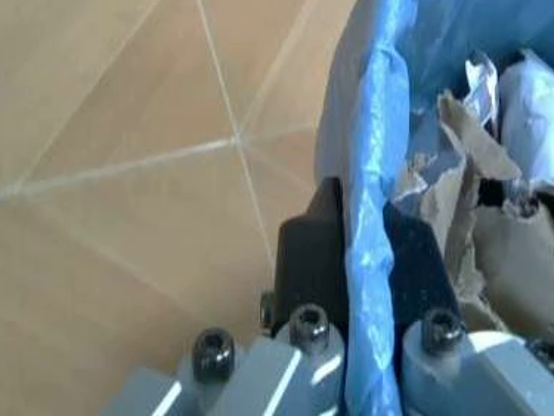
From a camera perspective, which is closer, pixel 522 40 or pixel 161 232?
pixel 522 40

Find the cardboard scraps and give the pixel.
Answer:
[548,261]

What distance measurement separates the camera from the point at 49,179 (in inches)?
17.39

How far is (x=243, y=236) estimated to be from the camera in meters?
0.458

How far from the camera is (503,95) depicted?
21.1cm

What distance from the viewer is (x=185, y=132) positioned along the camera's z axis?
0.489m

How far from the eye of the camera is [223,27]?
1.813ft

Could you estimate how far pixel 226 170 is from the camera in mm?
481

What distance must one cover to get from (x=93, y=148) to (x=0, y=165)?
77 mm

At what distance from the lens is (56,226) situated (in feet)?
1.400

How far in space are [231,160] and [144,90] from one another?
0.345ft

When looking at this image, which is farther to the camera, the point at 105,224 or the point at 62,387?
the point at 105,224

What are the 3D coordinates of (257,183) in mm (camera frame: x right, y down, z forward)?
(-18, -19, 483)

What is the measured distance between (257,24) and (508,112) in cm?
40.2

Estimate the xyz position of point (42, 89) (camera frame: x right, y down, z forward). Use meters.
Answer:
(-0.226, -0.087, 0.475)

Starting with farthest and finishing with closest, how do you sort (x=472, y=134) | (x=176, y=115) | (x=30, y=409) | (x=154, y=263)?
(x=176, y=115)
(x=154, y=263)
(x=30, y=409)
(x=472, y=134)

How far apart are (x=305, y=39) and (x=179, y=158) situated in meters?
0.199

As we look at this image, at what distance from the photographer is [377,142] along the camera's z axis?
0.379 ft
